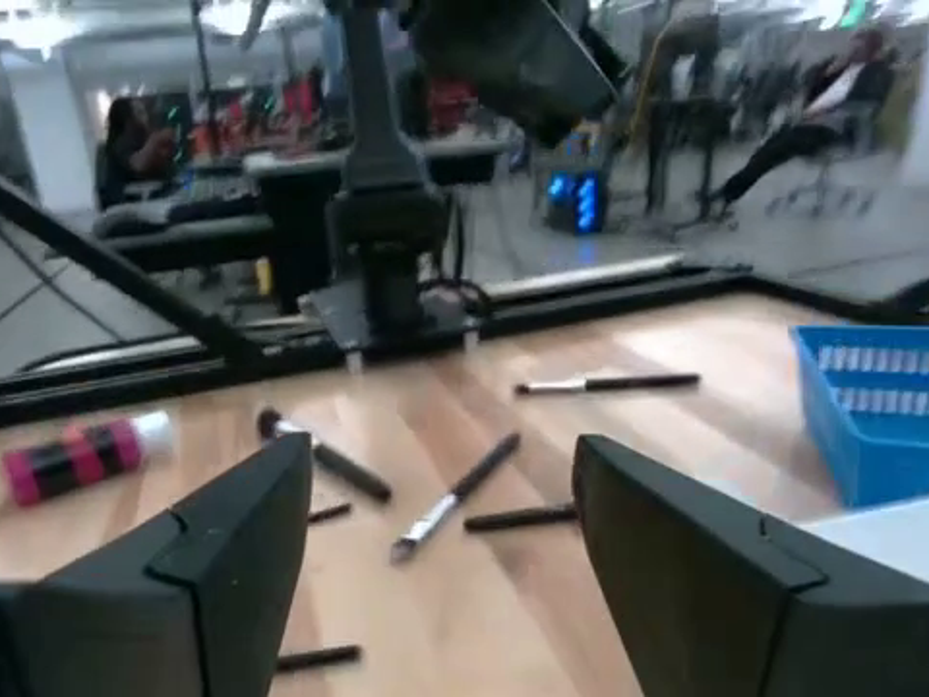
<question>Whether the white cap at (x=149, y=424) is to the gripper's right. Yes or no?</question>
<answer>no</answer>
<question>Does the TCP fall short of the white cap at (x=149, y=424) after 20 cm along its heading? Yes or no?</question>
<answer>yes</answer>
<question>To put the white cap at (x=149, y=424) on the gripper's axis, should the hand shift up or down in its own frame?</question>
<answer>down</answer>
